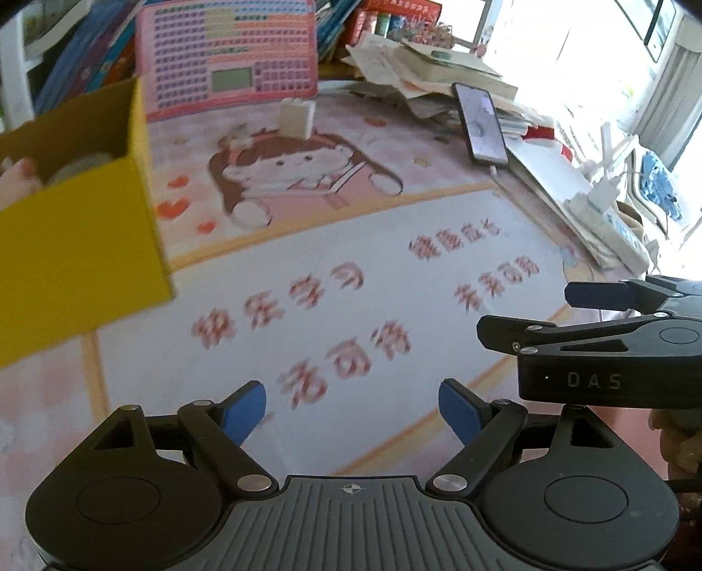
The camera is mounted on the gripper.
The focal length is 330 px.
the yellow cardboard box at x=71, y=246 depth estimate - 139 mm
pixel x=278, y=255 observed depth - 268 mm
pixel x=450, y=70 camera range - 466 mm
